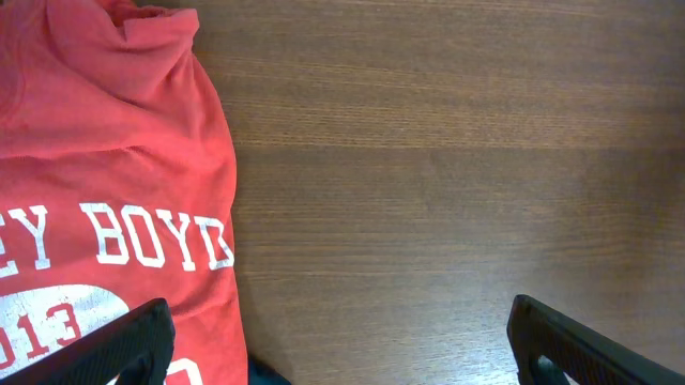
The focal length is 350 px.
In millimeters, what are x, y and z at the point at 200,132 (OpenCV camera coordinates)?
(-97, -41, 234)

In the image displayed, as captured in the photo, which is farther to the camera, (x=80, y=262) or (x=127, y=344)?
(x=80, y=262)

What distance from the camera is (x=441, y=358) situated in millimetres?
288

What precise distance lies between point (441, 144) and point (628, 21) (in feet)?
0.741

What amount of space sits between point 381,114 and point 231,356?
0.700 ft

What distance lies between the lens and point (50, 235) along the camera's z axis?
220 millimetres

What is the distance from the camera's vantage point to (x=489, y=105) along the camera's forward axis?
300mm

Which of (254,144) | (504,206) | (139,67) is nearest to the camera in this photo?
(139,67)

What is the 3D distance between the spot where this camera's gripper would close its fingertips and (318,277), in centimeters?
18.2

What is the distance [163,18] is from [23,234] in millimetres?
164

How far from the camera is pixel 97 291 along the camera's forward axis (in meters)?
0.223

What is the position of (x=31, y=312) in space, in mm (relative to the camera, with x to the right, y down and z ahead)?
(-201, 77, 221)

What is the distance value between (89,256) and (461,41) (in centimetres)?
32.5

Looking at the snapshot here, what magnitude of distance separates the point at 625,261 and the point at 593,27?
22.0 centimetres

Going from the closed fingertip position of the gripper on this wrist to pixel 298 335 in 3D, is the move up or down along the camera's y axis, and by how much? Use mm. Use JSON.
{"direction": "down", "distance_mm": 77}

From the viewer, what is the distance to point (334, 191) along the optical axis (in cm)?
27.7

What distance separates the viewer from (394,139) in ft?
0.938

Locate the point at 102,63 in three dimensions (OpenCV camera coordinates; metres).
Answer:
(-0.146, -0.078, 0.207)

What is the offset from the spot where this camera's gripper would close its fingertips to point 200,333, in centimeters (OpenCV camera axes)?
(-9.5, 6.0, 13.7)

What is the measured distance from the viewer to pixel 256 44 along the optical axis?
27.0cm

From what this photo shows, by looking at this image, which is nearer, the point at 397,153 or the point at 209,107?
the point at 209,107

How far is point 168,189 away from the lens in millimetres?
228

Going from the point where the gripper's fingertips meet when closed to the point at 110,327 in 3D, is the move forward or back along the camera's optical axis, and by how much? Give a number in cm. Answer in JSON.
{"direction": "back", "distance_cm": 2.1}

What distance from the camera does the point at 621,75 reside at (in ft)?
1.059

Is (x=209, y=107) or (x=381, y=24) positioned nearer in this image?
(x=209, y=107)

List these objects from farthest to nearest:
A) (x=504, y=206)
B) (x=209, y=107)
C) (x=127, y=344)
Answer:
(x=504, y=206) → (x=209, y=107) → (x=127, y=344)

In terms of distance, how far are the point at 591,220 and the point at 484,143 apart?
126 mm
